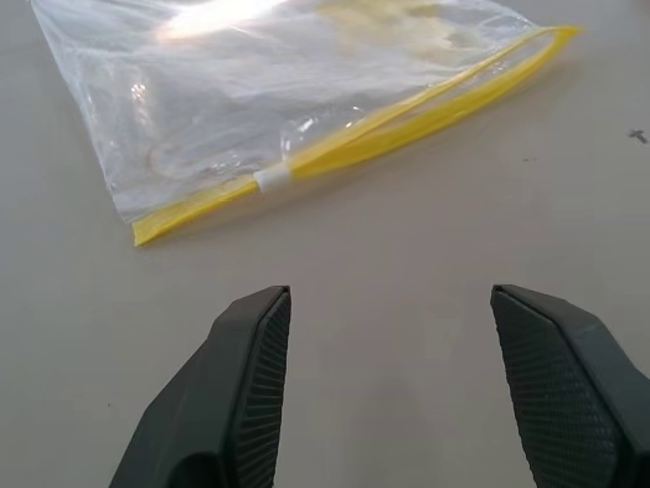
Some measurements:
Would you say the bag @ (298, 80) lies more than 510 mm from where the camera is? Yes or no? no
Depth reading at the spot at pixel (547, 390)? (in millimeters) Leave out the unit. 76
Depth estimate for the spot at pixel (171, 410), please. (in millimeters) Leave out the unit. 64
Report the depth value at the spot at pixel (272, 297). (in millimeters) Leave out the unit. 91
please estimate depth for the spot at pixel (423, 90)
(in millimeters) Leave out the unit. 222
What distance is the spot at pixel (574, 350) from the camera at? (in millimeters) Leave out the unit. 68
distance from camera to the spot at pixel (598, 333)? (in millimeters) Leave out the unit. 71
